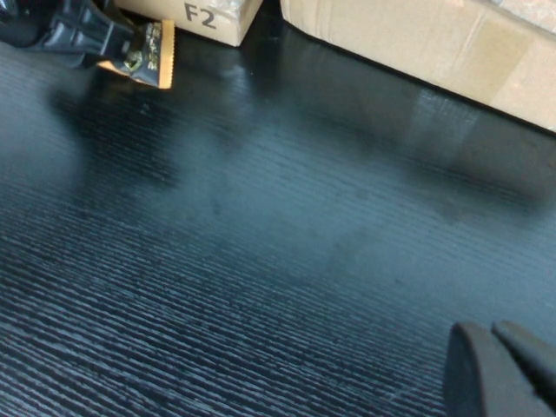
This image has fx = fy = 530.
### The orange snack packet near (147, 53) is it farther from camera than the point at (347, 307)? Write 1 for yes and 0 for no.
1

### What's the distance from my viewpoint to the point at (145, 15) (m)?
I'd estimate 0.431 meters.

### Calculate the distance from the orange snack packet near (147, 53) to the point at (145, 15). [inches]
Just about 1.6 inches.

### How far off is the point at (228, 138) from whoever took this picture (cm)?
The camera is 40.0 centimeters from the point at (228, 138).

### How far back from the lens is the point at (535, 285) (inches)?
The point at (535, 285) sits about 14.3 inches away.

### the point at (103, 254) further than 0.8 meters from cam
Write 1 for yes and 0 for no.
0

